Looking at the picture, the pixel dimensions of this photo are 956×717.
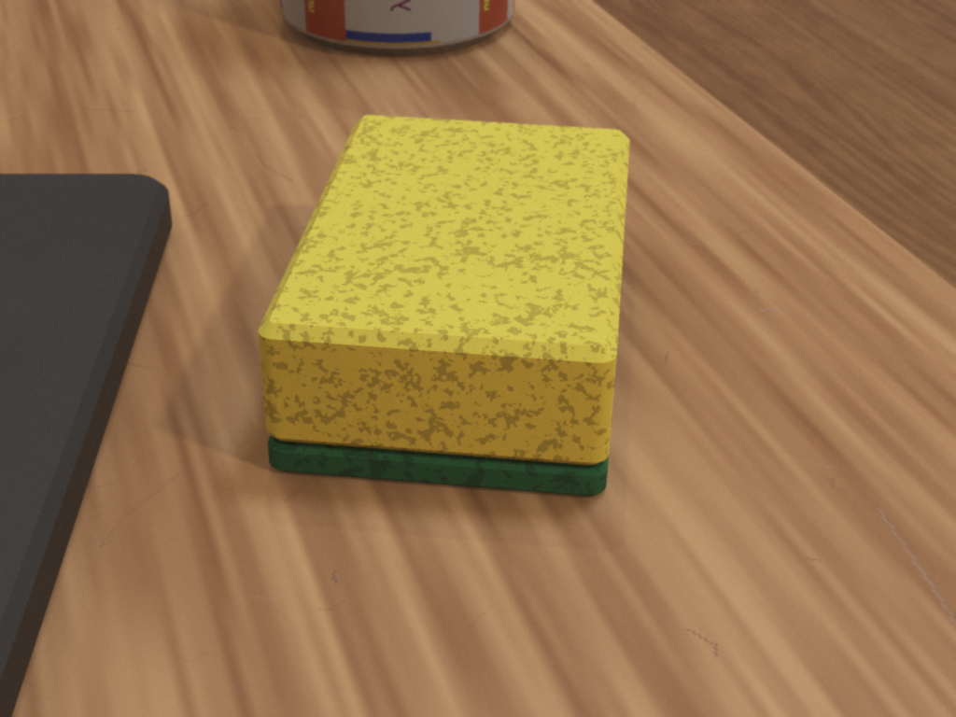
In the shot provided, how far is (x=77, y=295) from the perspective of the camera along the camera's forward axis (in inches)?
10.96

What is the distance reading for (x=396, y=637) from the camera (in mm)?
216

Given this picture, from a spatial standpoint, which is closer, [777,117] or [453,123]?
[453,123]

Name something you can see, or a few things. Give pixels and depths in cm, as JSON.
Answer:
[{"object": "sponge", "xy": [454, 309], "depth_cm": 24.0}]

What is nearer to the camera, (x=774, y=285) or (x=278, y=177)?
(x=774, y=285)

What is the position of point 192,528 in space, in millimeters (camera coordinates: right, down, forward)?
(-48, 29, 237)

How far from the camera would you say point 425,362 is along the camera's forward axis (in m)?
0.234

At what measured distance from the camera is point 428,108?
390mm

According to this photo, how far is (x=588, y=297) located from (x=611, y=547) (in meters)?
0.043

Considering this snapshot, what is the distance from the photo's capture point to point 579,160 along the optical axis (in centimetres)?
29.1

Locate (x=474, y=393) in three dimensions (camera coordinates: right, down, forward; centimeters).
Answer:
(-0.1, 0.6, 23.6)

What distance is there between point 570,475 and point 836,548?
4.6 cm

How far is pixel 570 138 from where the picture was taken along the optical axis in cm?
30.0

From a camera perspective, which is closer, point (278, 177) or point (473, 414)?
point (473, 414)

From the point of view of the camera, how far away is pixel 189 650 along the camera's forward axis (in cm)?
21.3

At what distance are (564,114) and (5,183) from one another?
0.150m

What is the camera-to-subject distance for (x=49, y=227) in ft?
0.992

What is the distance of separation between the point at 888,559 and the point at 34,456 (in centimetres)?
14.2
